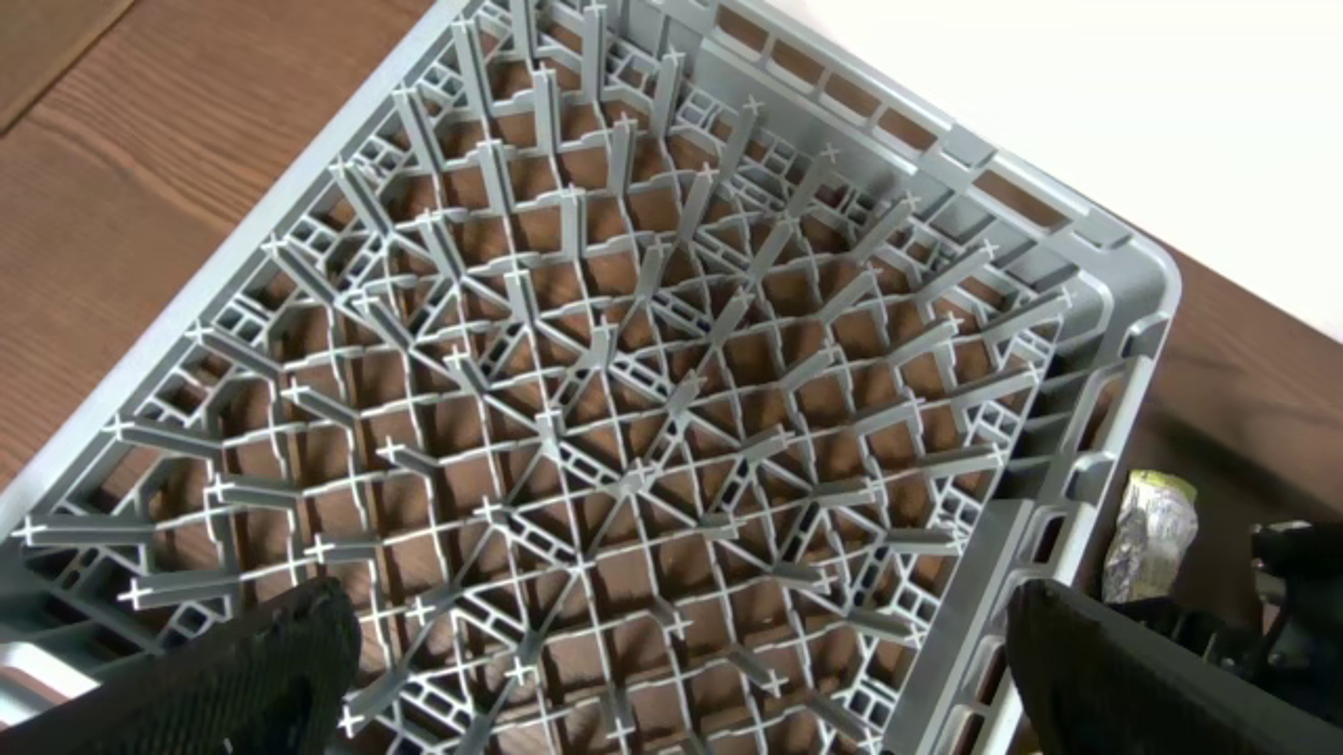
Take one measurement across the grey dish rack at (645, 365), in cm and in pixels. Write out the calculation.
Actual size ~ 58.5 cm
Edge pixels: (108, 376), (1148, 376)
Size in pixels = 1148 - 108 = 1040 px
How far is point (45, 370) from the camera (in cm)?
38.8
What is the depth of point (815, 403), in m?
0.45
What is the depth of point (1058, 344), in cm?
46.8
